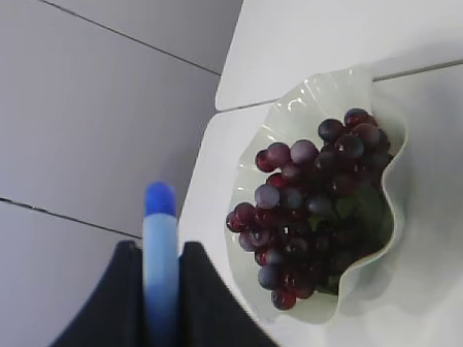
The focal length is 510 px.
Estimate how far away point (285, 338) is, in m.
0.472
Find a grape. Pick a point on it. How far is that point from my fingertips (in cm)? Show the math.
Where the fingertips would meet: at (157, 255), depth: about 12.1 cm
Grape: at (302, 151), depth: about 37.1 cm
Ahead = object depth - fingertip depth = 37.1 - 12.1 = 25.0 cm
Right of the fingertips: about 10.4 cm
Down from the fingertips: about -2.4 cm
Total distance = sqrt(ahead^2 + right^2 + down^2) = sqrt(25.0^2 + 10.4^2 + (-2.4)^2) = 27.2 cm
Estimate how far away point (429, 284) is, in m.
0.351
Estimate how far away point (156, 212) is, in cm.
11.5
